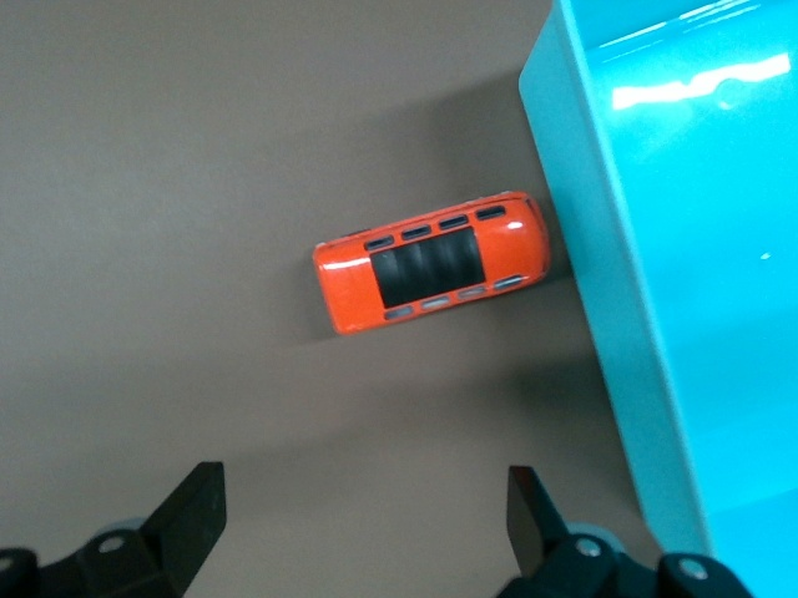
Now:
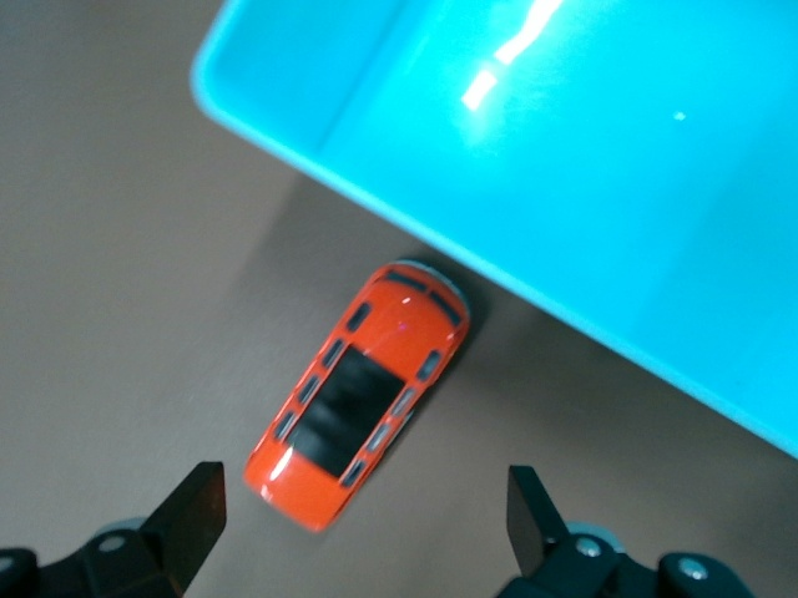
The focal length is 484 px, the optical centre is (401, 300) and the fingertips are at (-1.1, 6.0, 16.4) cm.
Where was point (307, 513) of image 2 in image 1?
[342, 311]
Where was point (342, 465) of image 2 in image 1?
[396, 301]
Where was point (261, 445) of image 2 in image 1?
[344, 241]
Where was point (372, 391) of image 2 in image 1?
[461, 269]
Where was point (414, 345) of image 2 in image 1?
[510, 261]
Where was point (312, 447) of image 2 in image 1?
[387, 274]
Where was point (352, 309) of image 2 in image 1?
[486, 203]
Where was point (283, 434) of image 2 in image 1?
[372, 249]
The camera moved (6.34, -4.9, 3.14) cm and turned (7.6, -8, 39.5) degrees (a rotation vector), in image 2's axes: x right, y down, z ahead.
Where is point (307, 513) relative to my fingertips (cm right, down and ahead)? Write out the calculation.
Same point in image 1: (342, 311)
Lens distortion: small
With the camera's turn undone = (342, 311) rotated by (-7.6, 8, -39.5) degrees = (447, 384)
Parallax in x = 447 - 307 = 140 px
Pixels from centre = 447 - 401 = 46 px
Depth = (focal length * move right - pixels from centre * move ahead) / parallax = (484 * 6.34 - 46 * 3.14) / 140 = (3068.56 - 144.44) / 140 = 2924.12 / 140 = 20.9 cm
Right of the camera = (x - centre x) * depth / focal length = (307 - 401) * 20.9 / 484 = -4.1 cm
Down from the camera = (y - centre y) * depth / focal length = (513 - 300) * 20.9 / 484 = 9.2 cm
From the fingertips = (right, down, depth) - fingertips = (-4.1, 9.2, 20.9) - (-1.1, 6.0, 16.4) = (-3.0, 3.2, 4.5) cm
Would the fingertips close on that exact spot? no
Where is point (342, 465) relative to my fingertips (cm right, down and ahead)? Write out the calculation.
Same point in image 1: (396, 301)
Lens distortion: small
With the camera's turn undone = (396, 301) rotated by (-7.6, 8, -39.5) degrees = (482, 341)
Parallax in x = 482 - 342 = 140 px
Pixels from centre = 482 - 401 = 81 px
Depth = (focal length * move right - pixels from centre * move ahead) / parallax = (484 * 6.34 - 81 * 3.14) / 140 = (3068.56 - 254.34) / 140 = 2814.22 / 140 = 20.1 cm
Right of the camera = (x - centre x) * depth / focal length = (342 - 401) * 20.1 / 484 = -2.5 cm
Down from the camera = (y - centre y) * depth / focal length = (465 - 300) * 20.1 / 484 = 6.9 cm
From the fingertips = (right, down, depth) - fingertips = (-2.5, 6.9, 20.1) - (-1.1, 6.0, 16.4) = (-1.4, 0.9, 3.7) cm
Would the fingertips close on that exact spot? no
